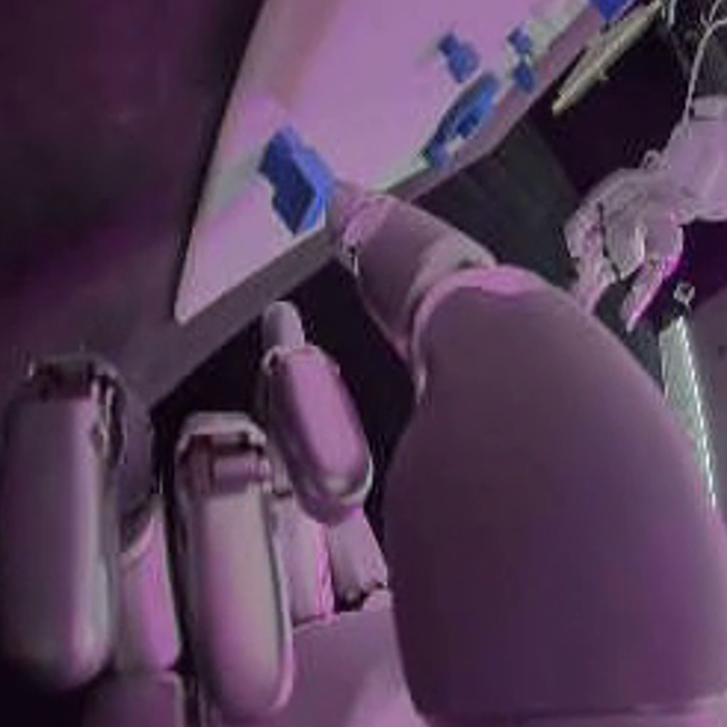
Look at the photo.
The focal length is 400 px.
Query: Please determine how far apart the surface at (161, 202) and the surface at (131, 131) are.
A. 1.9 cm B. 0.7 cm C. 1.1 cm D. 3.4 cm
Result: D
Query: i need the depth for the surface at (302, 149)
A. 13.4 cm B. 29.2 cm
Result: A
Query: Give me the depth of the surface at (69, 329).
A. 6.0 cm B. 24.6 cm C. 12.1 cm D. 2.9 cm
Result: C
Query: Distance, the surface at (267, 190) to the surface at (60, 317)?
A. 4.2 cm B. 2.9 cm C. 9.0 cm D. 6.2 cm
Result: C
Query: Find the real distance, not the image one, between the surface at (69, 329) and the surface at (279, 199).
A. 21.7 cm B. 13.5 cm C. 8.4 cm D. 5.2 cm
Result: C
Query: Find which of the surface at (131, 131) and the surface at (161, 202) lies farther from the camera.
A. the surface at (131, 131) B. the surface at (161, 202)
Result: B
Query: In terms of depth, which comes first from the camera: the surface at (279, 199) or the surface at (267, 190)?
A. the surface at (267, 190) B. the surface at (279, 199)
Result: B
